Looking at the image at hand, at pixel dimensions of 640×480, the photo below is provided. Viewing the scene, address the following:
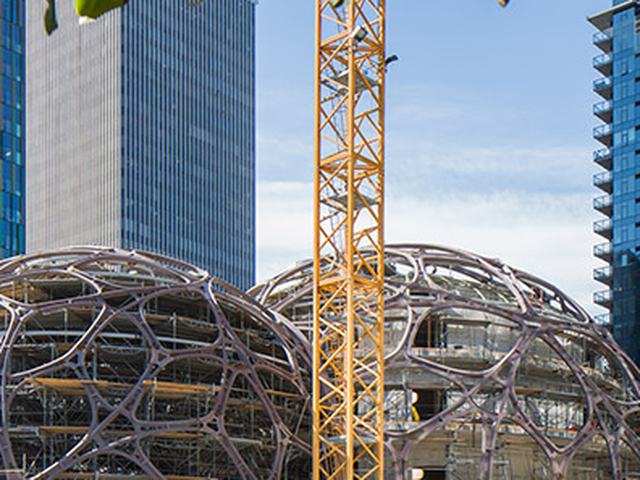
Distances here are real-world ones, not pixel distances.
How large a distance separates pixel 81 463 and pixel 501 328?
19080mm

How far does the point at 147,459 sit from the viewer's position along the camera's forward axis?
6081cm

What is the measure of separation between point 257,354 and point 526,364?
1131 centimetres

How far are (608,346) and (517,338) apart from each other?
6.12 metres

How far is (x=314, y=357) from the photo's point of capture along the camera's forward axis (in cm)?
5765

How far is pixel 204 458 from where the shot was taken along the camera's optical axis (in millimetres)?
66997

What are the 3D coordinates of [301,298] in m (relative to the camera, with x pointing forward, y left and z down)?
(73.24, 0.83, 2.64)

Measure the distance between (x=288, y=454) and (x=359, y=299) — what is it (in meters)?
9.88

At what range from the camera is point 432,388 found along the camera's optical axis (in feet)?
217

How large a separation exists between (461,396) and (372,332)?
4.98 metres

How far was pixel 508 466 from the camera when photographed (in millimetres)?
65515

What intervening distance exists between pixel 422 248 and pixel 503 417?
1015cm

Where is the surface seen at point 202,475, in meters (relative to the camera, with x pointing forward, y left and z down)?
(65.36, 4.72, 9.54)

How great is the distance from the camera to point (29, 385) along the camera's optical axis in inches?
2438

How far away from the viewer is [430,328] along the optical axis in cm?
6723

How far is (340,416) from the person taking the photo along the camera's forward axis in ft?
198

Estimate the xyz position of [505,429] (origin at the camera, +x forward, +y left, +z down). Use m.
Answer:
(64.74, -7.47, 7.64)

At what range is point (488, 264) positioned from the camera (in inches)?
2783
